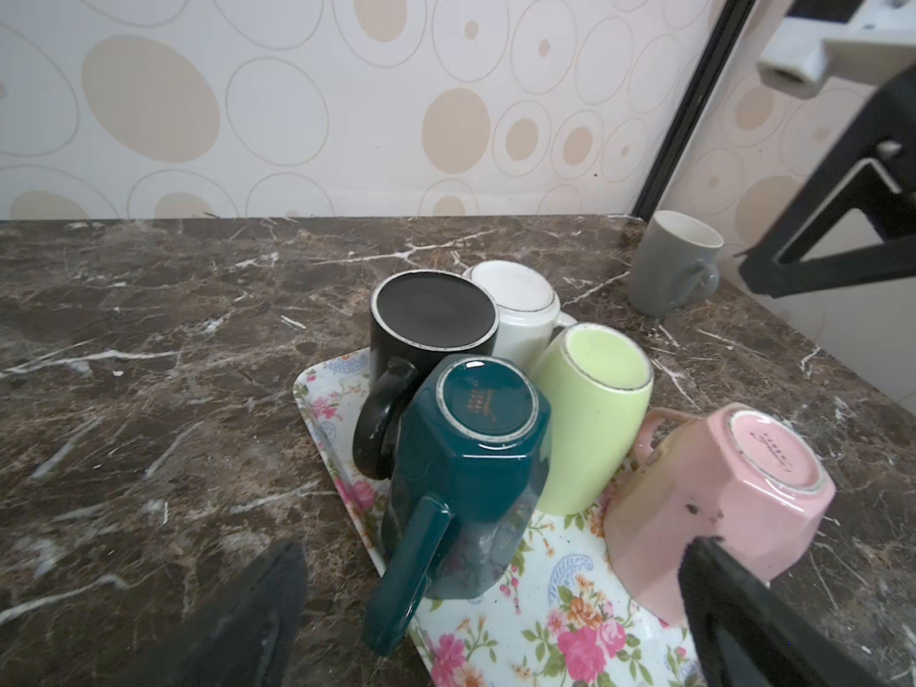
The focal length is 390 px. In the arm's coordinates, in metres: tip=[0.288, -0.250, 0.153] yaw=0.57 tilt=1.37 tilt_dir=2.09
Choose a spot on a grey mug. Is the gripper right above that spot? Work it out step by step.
Grey mug: pixel (674, 266)
Spot straight below the gripper: below the image
Gap right in the image ~ 0.226 m
Gap up in the image ~ 0.343 m
Image right, in the arm's axes = (cos(yaw), sin(yaw)) = (cos(0.57), sin(0.57)) = (0.842, 0.540)
Image up, in the arm's axes = (-sin(yaw), cos(yaw)) = (-0.540, 0.842)
Move = gap right * image right + gap up * image up = 0.226 * (0.842, 0.540) + 0.343 * (-0.540, 0.842) = (0.005, 0.411) m
New position = tip + move = (0.288, -0.250) + (0.005, 0.411) = (0.293, 0.161) m
Length of the move = sqrt(0.005**2 + 0.411**2) = 0.411 m
Lined up (within 0.02 m)? 0.411 >= 0.02, so no
